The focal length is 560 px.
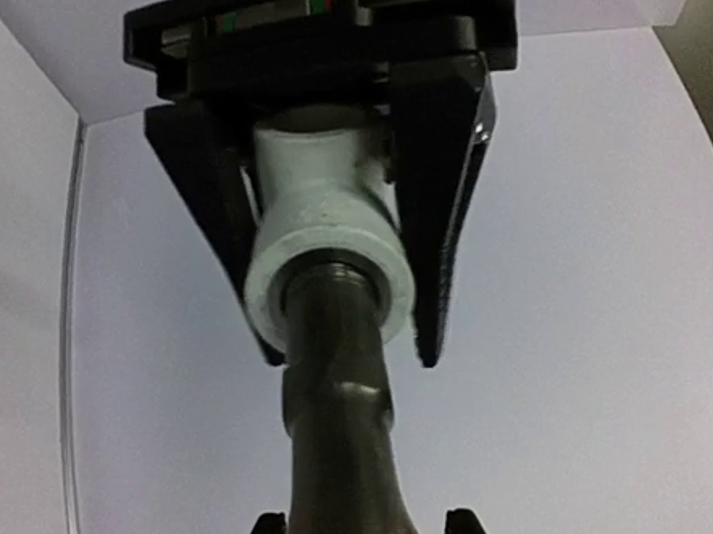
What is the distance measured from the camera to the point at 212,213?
138mm

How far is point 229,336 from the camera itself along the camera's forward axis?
65.2cm

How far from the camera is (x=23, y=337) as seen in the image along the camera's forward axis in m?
0.55

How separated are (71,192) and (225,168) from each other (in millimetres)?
692

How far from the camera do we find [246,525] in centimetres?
56.9

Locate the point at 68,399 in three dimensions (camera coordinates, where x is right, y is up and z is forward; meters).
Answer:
(-0.357, -0.165, 0.615)

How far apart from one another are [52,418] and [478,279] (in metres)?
0.53

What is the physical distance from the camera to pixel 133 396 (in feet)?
2.08

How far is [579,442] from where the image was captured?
1.872ft

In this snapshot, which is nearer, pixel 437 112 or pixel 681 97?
pixel 437 112

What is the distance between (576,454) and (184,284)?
512 millimetres

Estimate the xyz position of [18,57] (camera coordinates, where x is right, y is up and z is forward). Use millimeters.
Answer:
(-441, 269, 597)

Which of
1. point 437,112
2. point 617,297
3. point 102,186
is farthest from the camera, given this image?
point 102,186

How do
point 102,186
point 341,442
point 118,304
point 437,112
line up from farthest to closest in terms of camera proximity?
1. point 102,186
2. point 118,304
3. point 437,112
4. point 341,442

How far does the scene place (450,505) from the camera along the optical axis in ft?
1.85

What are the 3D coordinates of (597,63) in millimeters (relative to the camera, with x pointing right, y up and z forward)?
(364, 306, 748)

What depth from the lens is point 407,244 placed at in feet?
0.43

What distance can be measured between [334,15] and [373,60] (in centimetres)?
1.4

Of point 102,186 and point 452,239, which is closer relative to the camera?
point 452,239

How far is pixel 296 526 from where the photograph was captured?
0.07m

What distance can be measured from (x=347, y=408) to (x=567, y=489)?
569 millimetres

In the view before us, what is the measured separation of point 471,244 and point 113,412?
48.8cm

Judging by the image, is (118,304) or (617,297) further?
(118,304)
